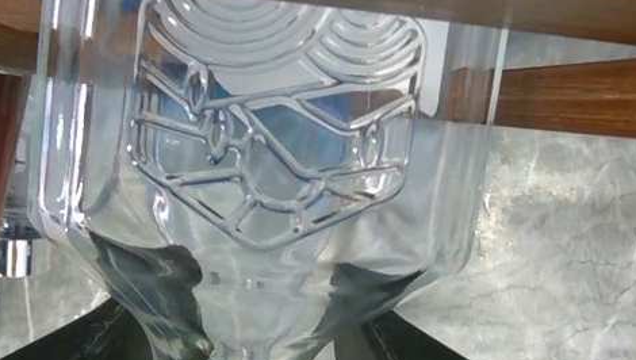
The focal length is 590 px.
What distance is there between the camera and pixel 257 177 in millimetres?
77

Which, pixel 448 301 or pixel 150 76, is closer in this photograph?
pixel 150 76

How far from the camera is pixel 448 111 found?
0.267 ft

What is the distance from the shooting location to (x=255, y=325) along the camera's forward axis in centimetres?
8.7

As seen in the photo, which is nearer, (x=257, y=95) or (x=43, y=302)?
(x=257, y=95)

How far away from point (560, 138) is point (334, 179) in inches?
6.35

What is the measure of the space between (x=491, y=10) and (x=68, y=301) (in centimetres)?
41.9

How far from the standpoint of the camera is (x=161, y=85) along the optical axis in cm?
7.5

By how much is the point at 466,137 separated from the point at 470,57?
0.011m

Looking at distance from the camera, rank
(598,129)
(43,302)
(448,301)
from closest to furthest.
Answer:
(598,129) < (448,301) < (43,302)

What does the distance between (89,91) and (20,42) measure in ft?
0.145

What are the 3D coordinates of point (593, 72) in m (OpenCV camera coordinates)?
(0.032, -0.013, 0.072)

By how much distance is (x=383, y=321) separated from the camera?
100 millimetres

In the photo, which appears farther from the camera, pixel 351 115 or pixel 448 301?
pixel 448 301

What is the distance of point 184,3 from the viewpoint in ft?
0.239

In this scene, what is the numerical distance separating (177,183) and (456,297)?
0.184 m

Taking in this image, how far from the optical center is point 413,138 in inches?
3.15

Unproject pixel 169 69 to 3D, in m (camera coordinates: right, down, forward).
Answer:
(-0.019, -0.014, 0.074)

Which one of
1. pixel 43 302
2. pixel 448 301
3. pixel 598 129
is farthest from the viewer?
pixel 43 302

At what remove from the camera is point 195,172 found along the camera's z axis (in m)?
0.077

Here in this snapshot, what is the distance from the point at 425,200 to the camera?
82mm

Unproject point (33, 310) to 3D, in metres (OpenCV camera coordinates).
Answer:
(-0.222, 0.101, 0.437)
